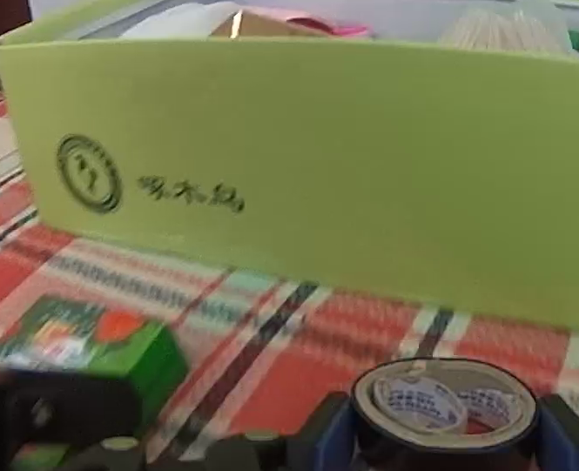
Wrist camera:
I'd like to know the distance between the spot at x=57, y=146 and the spot at x=503, y=124. I need it in centimetres. 17.7
So how far away from us is the spot at x=503, y=124 in this picture in centimetres? 16.1
From the camera's viewpoint, is the spot at x=362, y=53 closer in than the spot at x=157, y=210? Yes
Check which of the spot at x=393, y=268 and the spot at x=506, y=446 is farther from the camera. spot at x=393, y=268
Let me know the depth of the spot at x=57, y=146. I need it in centimetres. 25.3
The spot at x=531, y=224 — depth in centimetres? 17.3
What's the as-the-crow-flies distance from the spot at x=362, y=53 to the spot at x=506, y=446 in centimetres? 10.8
